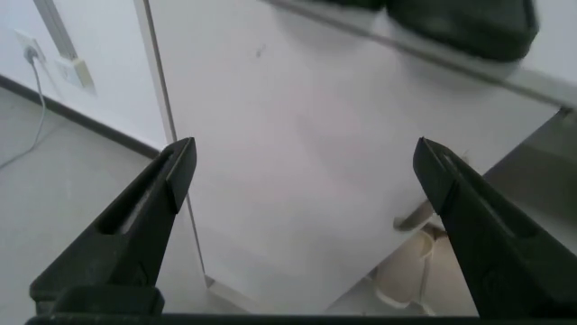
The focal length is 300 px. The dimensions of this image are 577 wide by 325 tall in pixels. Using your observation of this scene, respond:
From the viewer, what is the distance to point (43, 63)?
0.910 metres

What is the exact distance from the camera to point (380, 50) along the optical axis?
0.186 metres

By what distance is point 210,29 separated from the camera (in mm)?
221

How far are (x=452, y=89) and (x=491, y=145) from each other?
0.177ft

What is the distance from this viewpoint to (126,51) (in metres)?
0.727

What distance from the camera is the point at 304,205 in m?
0.335

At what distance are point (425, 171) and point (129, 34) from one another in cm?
77.4

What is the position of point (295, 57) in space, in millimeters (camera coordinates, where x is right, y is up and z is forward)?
(6, 75, 211)

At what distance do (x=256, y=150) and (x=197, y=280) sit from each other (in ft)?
2.308

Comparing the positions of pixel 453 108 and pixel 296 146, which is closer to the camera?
pixel 453 108

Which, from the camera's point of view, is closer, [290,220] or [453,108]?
[453,108]

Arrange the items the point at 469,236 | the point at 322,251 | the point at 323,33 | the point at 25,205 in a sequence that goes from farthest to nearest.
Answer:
the point at 25,205 > the point at 322,251 > the point at 323,33 > the point at 469,236

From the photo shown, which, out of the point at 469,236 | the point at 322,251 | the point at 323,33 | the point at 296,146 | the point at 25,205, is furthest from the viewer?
the point at 25,205

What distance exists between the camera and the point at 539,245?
73 mm

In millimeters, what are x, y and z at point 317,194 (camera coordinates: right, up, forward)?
(32, -35, 311)

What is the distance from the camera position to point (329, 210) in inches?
12.74

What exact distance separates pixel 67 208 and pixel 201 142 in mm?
857

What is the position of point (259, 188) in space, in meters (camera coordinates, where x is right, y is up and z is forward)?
(-0.033, -0.031, 0.344)

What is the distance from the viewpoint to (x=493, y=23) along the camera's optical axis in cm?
15.7

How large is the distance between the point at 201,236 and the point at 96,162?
27.55 inches

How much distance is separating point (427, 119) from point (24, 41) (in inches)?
45.19

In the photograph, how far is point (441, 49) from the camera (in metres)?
0.170

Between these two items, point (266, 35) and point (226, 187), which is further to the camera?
point (226, 187)
